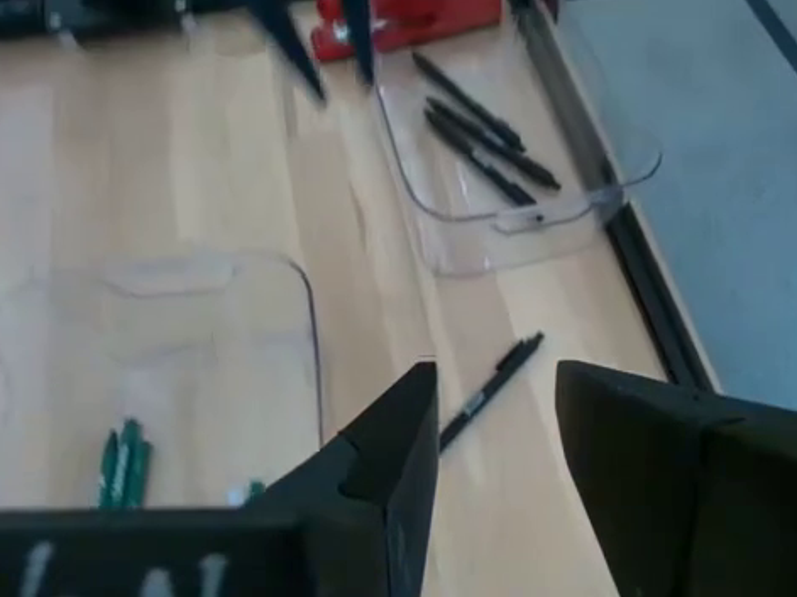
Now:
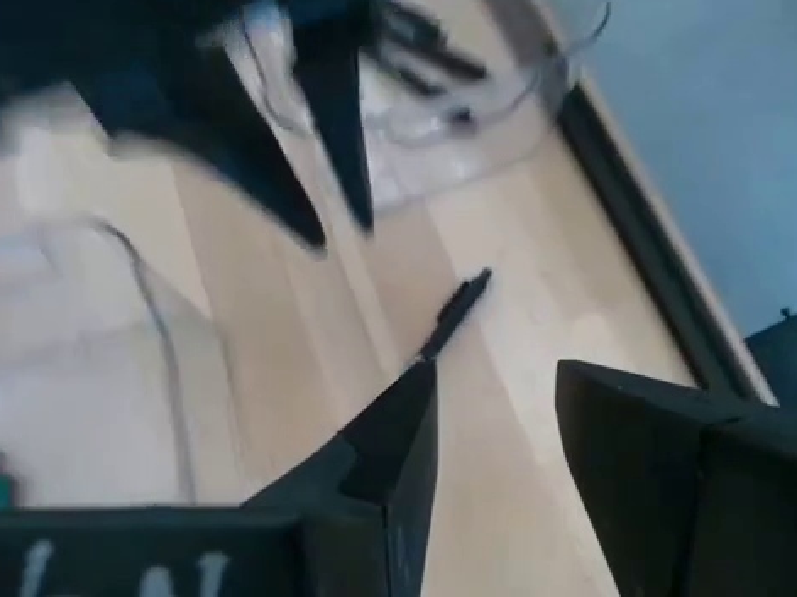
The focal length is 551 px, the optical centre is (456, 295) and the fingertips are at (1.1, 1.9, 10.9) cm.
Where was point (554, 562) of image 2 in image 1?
[574, 574]
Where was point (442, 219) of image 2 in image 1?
[507, 288]
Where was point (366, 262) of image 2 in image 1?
[443, 312]
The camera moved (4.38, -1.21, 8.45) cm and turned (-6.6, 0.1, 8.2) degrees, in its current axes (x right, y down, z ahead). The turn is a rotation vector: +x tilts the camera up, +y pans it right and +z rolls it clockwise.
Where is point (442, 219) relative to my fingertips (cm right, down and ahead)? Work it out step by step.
Match in image 1: (507, 288)
Lens distortion: small
Corrected for the turn = (507, 288) rotated by (6.6, -0.1, -8.2) degrees = (500, 217)
Disparity in x = 500 - 442 = 58 px
Pixels from centre = 500 - 456 = 44 px
Depth = (focal length · move right - pixels from centre · move ahead) / disparity = (551 · 4.38 - 44 · 8.45) / 58 = (2413.38 - 371.8) / 58 = 2041.58 / 58 = 35.2 cm
Right of the camera = (x - centre x) · depth / focal length = (442 - 456) · 35.2 / 551 = -0.9 cm
Down from the camera = (y - centre y) · depth / focal length = (219 - 295) · 35.2 / 551 = -4.9 cm
From the fingertips = (right, down, depth) - fingertips = (-0.9, -4.9, 35.2) - (1.1, 1.9, 10.9) = (-2.0, -6.8, 24.3) cm
If I closed now, would that point be between the fingertips? no
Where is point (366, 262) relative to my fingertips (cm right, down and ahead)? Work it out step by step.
Match in image 1: (443, 312)
Lens distortion: small
Corrected for the turn = (443, 312) rotated by (6.6, -0.1, -8.2) degrees = (440, 250)
Disparity in x = 440 - 366 = 74 px
Pixels from centre = 440 - 456 = -16 px
Depth = (focal length · move right - pixels from centre · move ahead) / disparity = (551 · 4.38 - (-16) · 8.45) / 74 = (2413.38 - (-135.2)) / 74 = 2548.58 / 74 = 34.4 cm
Right of the camera = (x - centre x) · depth / focal length = (366 - 456) · 34.4 / 551 = -5.6 cm
Down from the camera = (y - centre y) · depth / focal length = (262 - 295) · 34.4 / 551 = -2.1 cm
From the fingertips = (right, down, depth) - fingertips = (-5.6, -2.1, 34.4) - (1.1, 1.9, 10.9) = (-6.7, -4.0, 23.5) cm
If I closed now, would that point be between the fingertips? no
